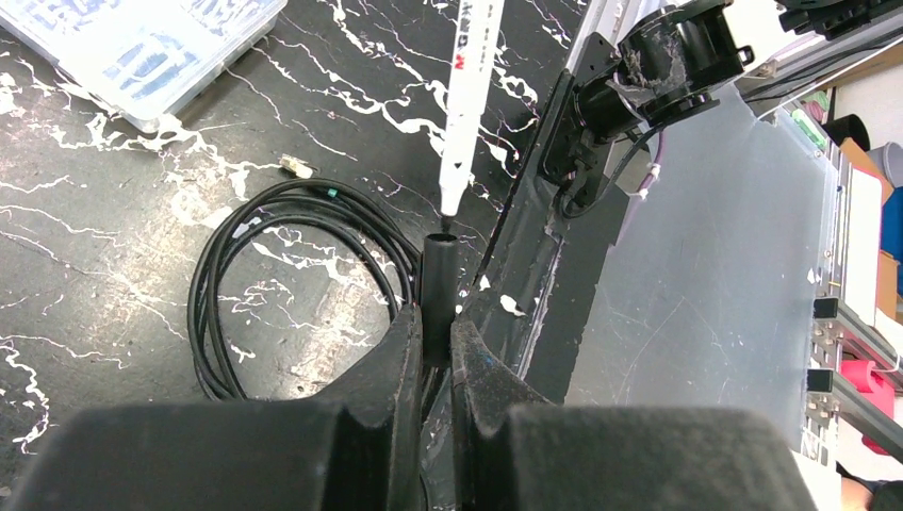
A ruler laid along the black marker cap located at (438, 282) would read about 4.0 cm.
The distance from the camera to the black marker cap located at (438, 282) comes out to 14.1 cm.
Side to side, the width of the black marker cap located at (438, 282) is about 1.1 cm.
